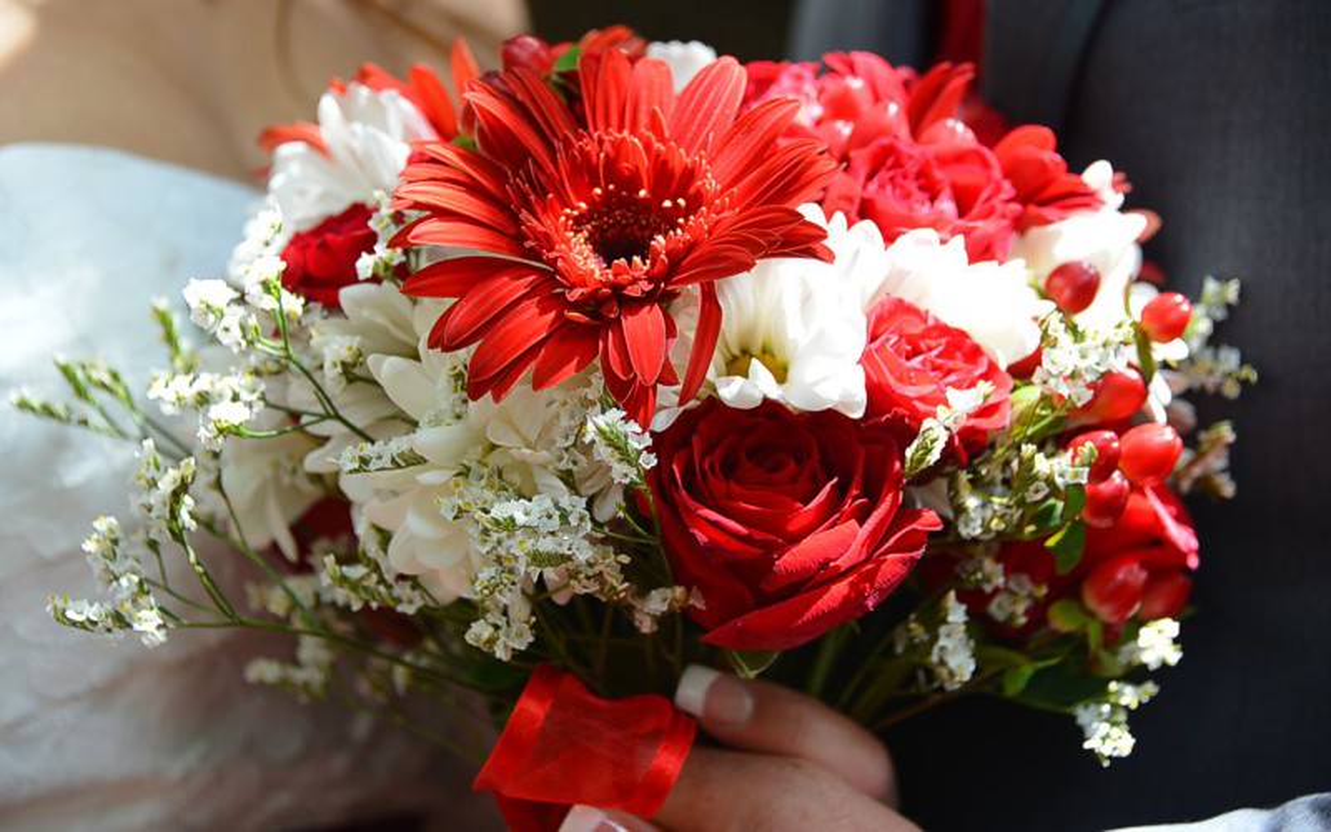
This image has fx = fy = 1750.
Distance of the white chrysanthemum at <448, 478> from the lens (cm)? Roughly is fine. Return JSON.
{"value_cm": 39}
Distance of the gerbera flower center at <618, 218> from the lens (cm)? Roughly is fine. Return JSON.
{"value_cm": 39}
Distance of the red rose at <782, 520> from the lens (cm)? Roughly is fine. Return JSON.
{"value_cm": 37}
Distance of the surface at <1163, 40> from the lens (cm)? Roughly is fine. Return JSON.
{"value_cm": 50}
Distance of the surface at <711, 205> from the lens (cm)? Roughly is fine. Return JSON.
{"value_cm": 39}
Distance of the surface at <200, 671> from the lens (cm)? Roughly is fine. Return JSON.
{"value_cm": 52}
